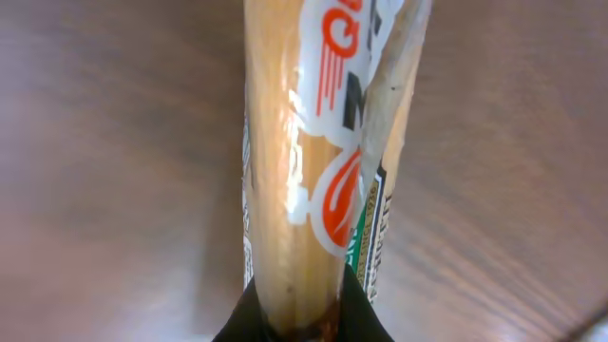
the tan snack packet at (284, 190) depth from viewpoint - 52 millimetres
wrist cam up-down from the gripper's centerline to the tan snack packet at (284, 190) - Up 46 millimetres
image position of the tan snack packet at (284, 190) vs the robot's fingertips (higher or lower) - Higher
